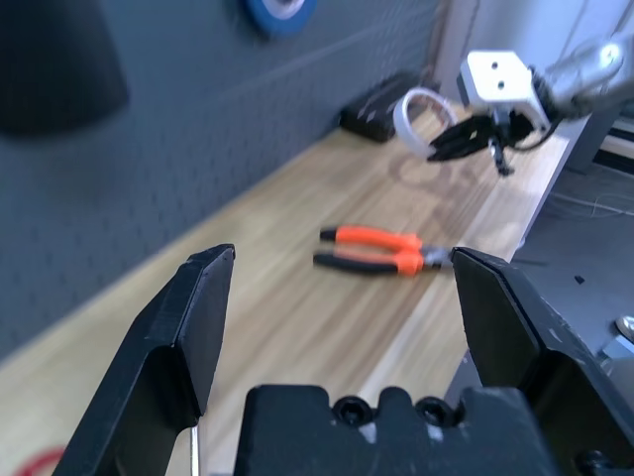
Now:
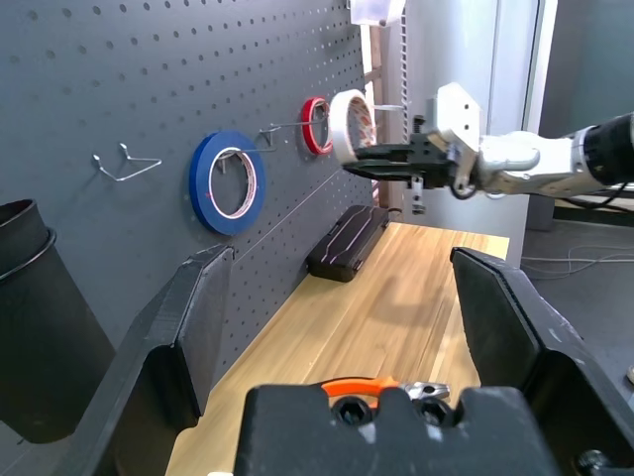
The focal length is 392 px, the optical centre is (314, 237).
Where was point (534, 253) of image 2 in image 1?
[563, 191]
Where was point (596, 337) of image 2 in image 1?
[599, 282]
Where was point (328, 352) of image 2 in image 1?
[348, 204]
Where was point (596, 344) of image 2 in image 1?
[596, 289]
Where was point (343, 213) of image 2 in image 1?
[389, 76]
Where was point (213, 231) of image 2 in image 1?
[252, 20]
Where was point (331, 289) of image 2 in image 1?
[361, 146]
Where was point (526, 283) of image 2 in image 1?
on the gripper
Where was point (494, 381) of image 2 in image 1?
on the gripper
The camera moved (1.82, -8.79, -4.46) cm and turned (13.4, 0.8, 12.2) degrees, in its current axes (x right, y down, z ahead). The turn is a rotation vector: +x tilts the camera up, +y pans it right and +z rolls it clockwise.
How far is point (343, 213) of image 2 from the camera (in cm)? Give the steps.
In image 1: (389, 76)
Lens distortion: small
Without the rotation = (389, 76) rotated by (-13.4, -0.8, -12.2) degrees = (355, 164)
Parallax in y = 164 - 213 = -49 px
Pixels from centre = 164 - 237 = -73 px
Depth = (focal length * move down - pixels from centre * move ahead) / parallax = (392 * (-8.79) - (-73) * (-4.46)) / (-49) = (-3445.68 - 325.58) / (-49) = -3771.26 / (-49) = 77.0 cm
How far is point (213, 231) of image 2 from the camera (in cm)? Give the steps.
In image 1: (252, 20)
Lens distortion: small
Without the rotation = (252, 20) rotated by (-13.4, -0.8, -12.2) degrees = (221, 143)
Parallax in y = 143 - 231 = -88 px
Pixels from centre = 143 - 237 = -94 px
Depth = (focal length * move down - pixels from centre * move ahead) / parallax = (392 * (-8.79) - (-94) * (-4.46)) / (-88) = (-3445.68 - 419.24) / (-88) = -3864.92 / (-88) = 43.9 cm
